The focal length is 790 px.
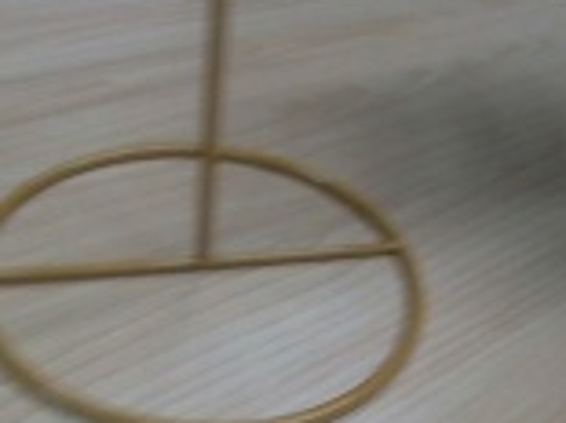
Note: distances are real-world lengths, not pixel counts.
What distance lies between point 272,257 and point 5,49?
0.696ft

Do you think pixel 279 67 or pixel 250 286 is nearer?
pixel 250 286

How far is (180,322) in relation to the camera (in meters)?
0.26

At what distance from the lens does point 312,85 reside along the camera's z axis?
0.42 metres

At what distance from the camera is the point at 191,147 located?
0.34 meters

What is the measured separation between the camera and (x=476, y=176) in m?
0.36

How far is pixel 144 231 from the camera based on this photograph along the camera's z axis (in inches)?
11.56

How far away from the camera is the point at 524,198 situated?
0.35 m

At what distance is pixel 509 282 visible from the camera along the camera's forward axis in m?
0.30

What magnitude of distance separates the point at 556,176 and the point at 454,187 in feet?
0.18

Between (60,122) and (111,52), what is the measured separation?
0.08 m

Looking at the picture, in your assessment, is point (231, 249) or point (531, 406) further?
point (231, 249)

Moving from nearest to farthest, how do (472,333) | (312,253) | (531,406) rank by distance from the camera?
(531,406) → (472,333) → (312,253)

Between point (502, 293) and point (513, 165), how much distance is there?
100mm

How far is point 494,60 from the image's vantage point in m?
0.48

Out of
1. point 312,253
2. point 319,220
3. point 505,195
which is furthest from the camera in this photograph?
point 505,195

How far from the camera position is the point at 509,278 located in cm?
29.8

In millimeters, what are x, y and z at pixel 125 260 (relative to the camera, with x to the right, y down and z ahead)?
(-55, 17, 273)

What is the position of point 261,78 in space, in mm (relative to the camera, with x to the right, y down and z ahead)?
(-12, -68, 416)

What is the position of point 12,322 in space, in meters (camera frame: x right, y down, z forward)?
(-0.085, 0.035, 0.244)

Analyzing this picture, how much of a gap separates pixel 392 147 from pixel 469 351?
5.27 inches

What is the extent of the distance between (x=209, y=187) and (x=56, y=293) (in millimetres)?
62

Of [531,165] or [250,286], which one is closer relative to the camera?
[250,286]
